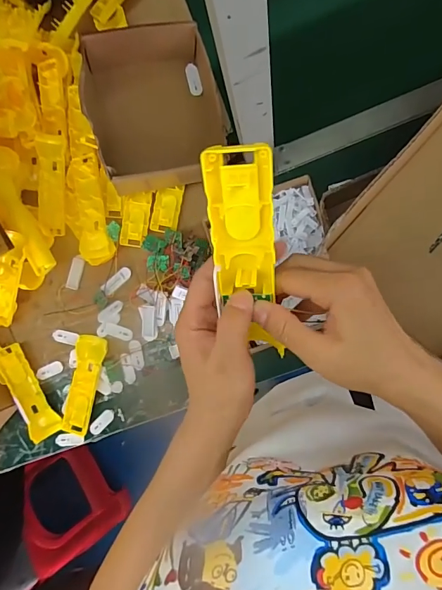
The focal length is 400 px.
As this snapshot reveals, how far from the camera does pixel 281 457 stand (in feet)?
0.971

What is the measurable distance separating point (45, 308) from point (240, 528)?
0.564m

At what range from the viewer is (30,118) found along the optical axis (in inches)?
23.96

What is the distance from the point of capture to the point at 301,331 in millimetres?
265

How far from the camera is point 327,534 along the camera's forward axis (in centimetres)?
20.0

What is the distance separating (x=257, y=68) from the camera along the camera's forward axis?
0.356 m

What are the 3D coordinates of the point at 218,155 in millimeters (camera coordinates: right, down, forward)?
(-2, -87, 248)

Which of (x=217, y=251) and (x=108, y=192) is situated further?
(x=108, y=192)

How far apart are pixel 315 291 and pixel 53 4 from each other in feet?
2.336

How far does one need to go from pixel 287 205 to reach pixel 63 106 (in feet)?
1.308

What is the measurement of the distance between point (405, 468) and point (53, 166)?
63.4 centimetres

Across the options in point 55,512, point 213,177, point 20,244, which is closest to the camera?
point 213,177

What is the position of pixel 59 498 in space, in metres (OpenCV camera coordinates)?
(-0.455, 0.574, 1.117)

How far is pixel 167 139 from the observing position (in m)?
0.641

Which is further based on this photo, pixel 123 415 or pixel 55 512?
pixel 55 512

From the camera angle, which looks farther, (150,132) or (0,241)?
(150,132)

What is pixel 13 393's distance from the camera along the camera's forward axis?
0.630 meters

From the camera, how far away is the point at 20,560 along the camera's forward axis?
901mm

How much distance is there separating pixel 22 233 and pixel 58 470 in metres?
0.818

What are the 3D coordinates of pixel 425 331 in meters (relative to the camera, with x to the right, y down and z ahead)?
(0.264, 0.047, 0.512)

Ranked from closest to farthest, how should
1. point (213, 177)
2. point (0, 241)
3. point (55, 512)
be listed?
1. point (213, 177)
2. point (0, 241)
3. point (55, 512)

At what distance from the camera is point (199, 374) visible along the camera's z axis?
0.290m

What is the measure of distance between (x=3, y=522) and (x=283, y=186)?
0.879 m
